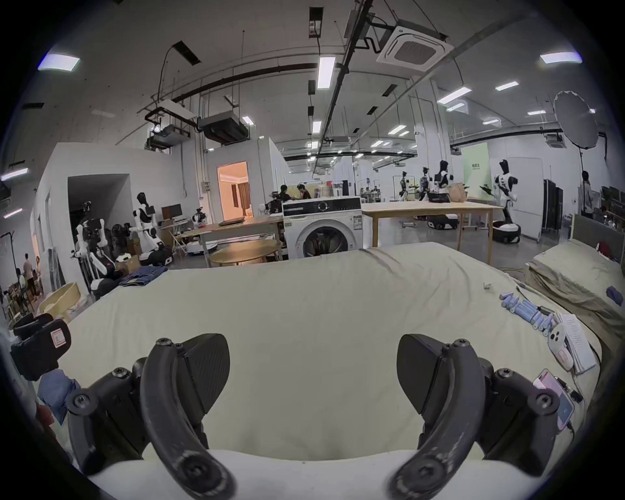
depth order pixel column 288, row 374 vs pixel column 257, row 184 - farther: pixel column 257, row 184
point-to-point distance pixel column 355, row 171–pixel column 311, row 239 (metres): 6.98
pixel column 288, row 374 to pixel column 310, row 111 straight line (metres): 9.33
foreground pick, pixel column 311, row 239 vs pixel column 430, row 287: pixel column 430, row 287
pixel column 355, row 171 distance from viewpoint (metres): 7.28
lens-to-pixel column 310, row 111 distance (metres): 6.93
